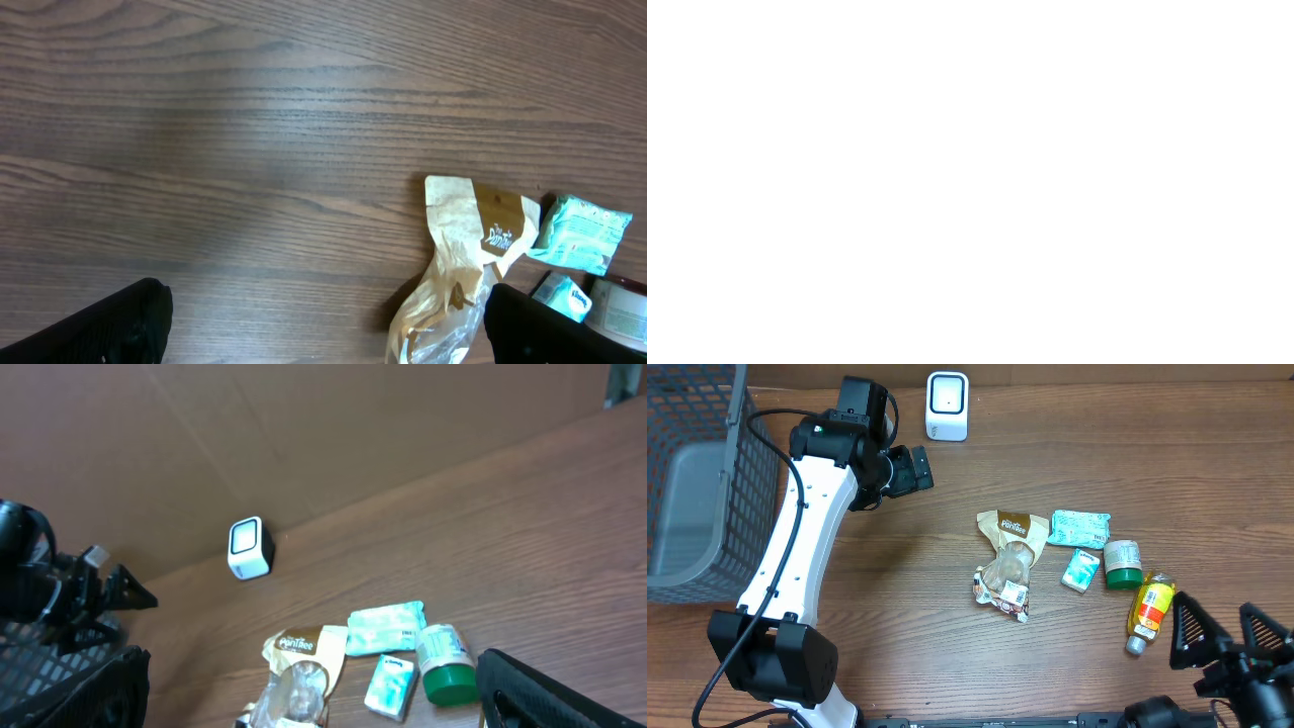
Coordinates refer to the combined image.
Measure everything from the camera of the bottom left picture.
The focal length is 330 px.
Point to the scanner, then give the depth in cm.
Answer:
(247,548), 74.1 cm

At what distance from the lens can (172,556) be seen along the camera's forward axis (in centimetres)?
92.7

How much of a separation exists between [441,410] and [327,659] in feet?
1.732

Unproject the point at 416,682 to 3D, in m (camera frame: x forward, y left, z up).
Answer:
(0.452, -0.133, -0.192)

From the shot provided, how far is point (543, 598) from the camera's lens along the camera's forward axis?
1.501 feet

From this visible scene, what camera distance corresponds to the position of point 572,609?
43.1cm

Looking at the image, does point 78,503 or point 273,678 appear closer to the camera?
point 273,678

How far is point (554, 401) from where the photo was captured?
2.131ft

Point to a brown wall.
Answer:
(305, 435)

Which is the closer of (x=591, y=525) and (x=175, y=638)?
(x=591, y=525)

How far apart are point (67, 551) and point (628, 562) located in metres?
1.231

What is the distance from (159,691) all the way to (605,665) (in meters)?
0.722

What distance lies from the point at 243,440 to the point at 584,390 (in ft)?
2.267

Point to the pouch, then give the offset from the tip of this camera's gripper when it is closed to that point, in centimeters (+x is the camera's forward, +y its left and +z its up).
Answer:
[298, 659], offset (42.1, 3.4, -14.5)

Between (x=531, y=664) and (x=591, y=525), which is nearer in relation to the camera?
(x=531, y=664)

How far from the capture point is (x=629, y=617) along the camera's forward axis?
0.399 m

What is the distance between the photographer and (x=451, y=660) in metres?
0.390

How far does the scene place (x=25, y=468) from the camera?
0.749 metres

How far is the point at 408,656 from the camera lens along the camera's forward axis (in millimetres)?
484

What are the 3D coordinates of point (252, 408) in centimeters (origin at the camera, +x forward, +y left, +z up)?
(65.9, 13.8, 27.5)
